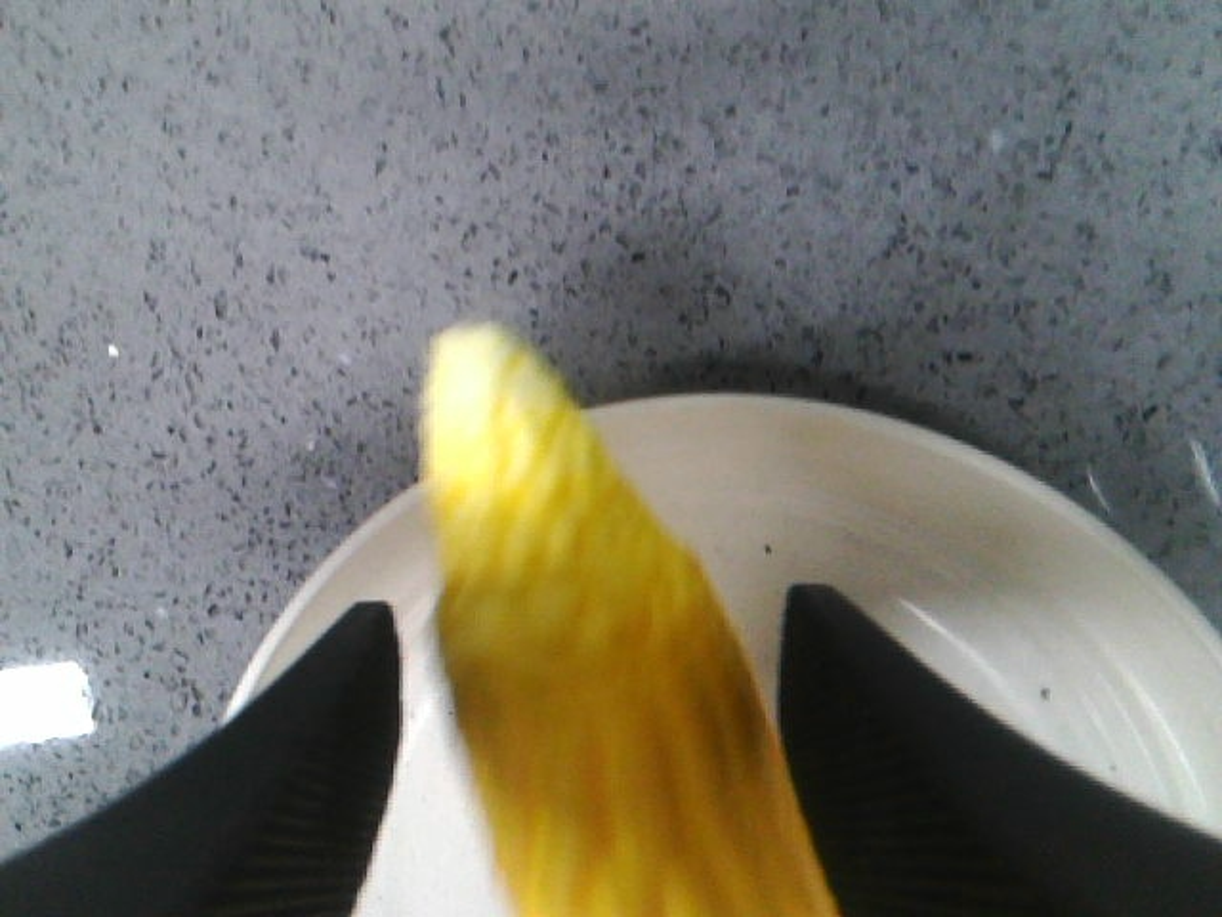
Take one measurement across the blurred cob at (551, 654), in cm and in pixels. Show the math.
Real size ≈ 3.4 cm
Endpoints: (450, 690), (717, 597)
Apparent size = √((717 − 450)² + (690 − 597)²) = 283 px
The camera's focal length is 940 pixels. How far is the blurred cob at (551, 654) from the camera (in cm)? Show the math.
Distance = focal length × real size ÷ apparent size = 940 × 3.4 ÷ 283 = 11.3 cm
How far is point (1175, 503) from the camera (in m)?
0.17
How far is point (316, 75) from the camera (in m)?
0.20
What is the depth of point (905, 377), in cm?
18.1
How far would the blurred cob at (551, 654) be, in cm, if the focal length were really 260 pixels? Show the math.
Distance = focal length × real size ÷ apparent size = 260 × 3.4 ÷ 283 = 3.1 cm
